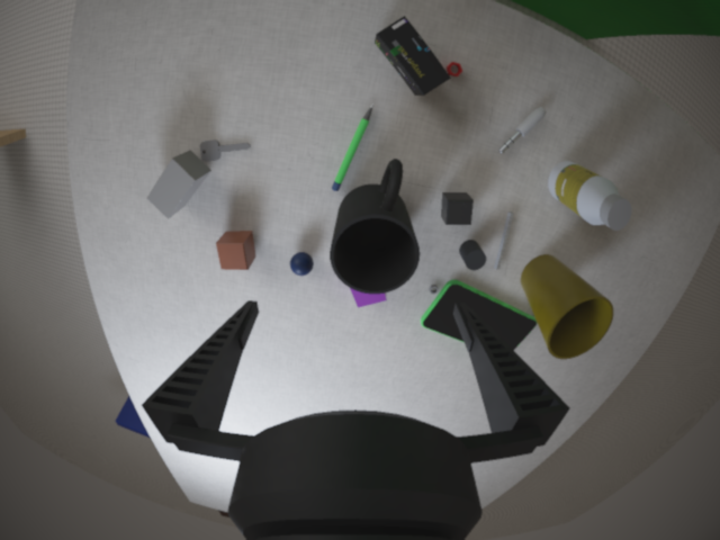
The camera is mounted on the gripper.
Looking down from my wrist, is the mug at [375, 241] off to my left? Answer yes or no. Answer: no
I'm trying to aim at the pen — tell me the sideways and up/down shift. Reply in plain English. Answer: Lining up the fingers on the pen means moving them 1 cm to the left and 5 cm up.
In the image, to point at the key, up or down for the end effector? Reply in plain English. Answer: Pointing the TCP at the key means moving it in the image up.
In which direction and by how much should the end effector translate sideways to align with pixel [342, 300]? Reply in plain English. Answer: The side-to-side move that centers the gripper on pixel [342, 300] is 2 cm to the left.
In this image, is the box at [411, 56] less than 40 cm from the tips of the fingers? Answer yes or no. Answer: yes
